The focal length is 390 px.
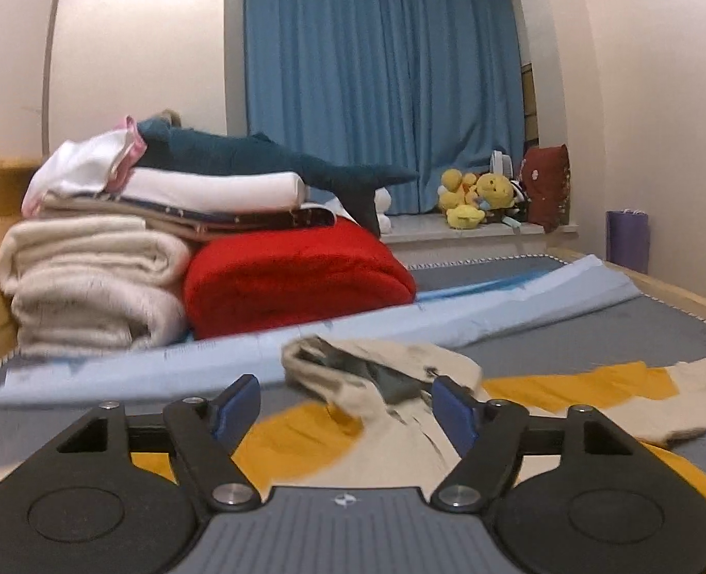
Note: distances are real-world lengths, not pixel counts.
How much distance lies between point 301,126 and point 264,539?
7.005ft

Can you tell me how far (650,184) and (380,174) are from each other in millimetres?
1245

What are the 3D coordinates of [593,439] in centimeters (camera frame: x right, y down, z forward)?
(5.9, 3.7, 7.6)

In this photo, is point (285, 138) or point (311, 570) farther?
point (285, 138)

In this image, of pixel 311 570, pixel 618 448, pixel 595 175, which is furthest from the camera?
pixel 595 175

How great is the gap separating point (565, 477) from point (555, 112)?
80.13 inches

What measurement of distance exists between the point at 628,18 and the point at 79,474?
87.18 inches

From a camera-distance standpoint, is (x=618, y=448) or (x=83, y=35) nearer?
(x=618, y=448)

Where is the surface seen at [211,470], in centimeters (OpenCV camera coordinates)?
(-2.8, 3.6, 6.5)

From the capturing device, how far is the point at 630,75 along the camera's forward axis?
1.238 m

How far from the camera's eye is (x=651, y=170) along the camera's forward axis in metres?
1.259

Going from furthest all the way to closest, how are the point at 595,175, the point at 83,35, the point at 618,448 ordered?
the point at 595,175 → the point at 83,35 → the point at 618,448

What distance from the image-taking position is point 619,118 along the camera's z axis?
1.365m

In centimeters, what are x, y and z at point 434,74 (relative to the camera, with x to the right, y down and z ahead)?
(48.1, -126.2, 198.6)

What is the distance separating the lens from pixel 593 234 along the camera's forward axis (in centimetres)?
152.6

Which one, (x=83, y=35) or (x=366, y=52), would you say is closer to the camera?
(x=83, y=35)

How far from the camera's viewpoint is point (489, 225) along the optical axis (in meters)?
1.592

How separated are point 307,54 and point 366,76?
14.32 inches

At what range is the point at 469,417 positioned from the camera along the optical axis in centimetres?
9.8

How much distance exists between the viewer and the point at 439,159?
2.130 meters

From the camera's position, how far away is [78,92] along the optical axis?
1116 millimetres

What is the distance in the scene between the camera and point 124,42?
1.088 m

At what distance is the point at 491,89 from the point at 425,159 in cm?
66.8
